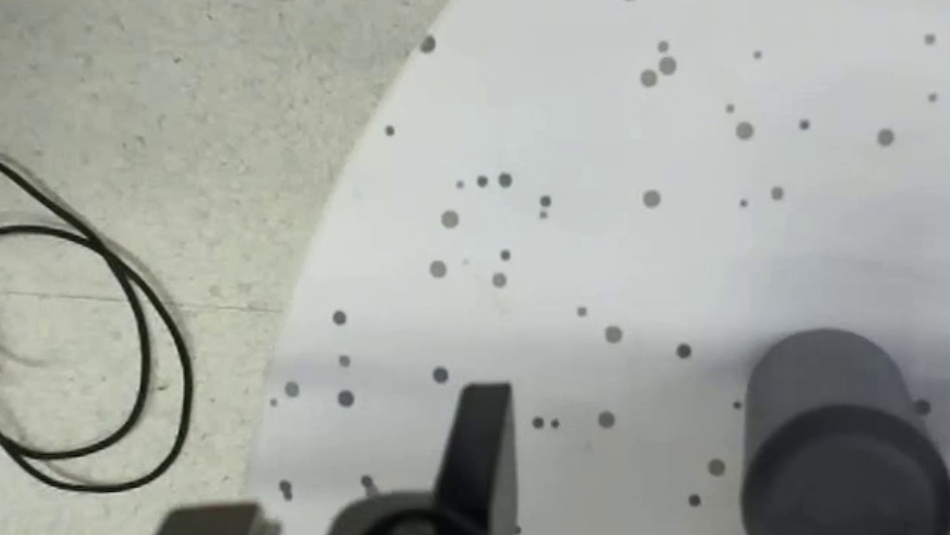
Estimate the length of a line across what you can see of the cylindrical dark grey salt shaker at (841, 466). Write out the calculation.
Real size ≈ 2.5 cm
Opposite edges: (745, 466), (946, 466)
Size in the image = 946 − 745 = 201 px
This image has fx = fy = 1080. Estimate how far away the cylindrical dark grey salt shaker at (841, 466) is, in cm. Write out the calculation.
Depth = focal length × real size ÷ size in the image = 1080 × 2.5 ÷ 201 = 13.4 cm
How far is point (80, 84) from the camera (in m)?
0.78
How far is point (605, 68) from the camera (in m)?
0.19
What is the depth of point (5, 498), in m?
0.84
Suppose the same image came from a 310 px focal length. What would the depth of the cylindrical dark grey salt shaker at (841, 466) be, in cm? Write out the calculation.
Depth = focal length × real size ÷ size in the image = 310 × 2.5 ÷ 201 = 3.9 cm
